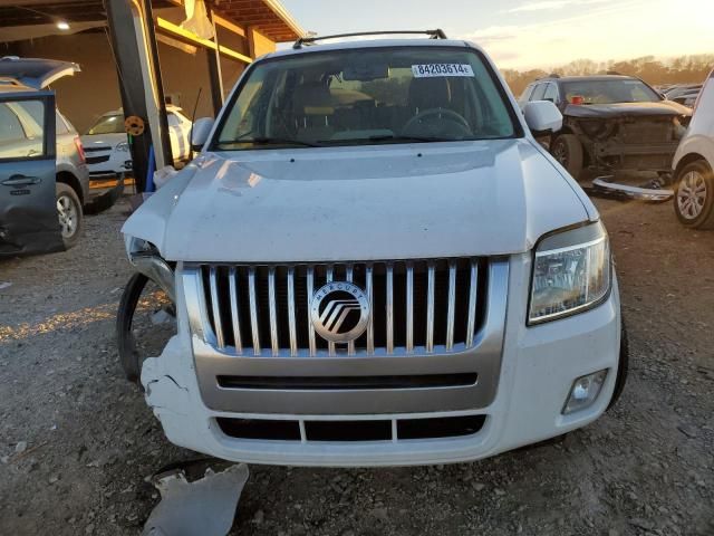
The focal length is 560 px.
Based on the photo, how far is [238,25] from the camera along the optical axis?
1802 centimetres

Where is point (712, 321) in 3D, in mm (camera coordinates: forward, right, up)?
(3766, 2395, -357)

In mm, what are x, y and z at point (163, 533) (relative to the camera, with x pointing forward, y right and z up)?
(2012, -697, -954)

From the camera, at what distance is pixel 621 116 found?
8289 millimetres

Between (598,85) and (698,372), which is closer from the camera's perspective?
(698,372)

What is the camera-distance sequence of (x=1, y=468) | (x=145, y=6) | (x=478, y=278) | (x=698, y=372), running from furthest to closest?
1. (x=145, y=6)
2. (x=698, y=372)
3. (x=1, y=468)
4. (x=478, y=278)

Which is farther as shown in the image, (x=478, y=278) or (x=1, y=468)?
(x=1, y=468)

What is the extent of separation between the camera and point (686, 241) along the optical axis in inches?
225

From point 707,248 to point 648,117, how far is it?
11.9ft

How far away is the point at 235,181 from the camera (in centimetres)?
235

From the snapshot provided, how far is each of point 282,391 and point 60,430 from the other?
1.66 metres

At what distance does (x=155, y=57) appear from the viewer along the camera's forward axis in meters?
8.79

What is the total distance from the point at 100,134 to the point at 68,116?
28.6 ft

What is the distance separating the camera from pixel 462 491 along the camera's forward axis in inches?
89.0

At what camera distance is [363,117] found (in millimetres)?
3119

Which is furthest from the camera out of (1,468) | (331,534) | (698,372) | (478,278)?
(698,372)

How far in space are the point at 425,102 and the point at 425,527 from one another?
2.19m

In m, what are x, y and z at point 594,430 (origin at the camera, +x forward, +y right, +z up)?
(2.56, 1.09, -0.74)

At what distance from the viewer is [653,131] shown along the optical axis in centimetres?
839

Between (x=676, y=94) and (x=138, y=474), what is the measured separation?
1971 centimetres

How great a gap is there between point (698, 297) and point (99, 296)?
4.79 m

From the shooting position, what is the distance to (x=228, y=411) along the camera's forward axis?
74.0 inches

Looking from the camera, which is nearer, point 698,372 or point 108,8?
point 698,372
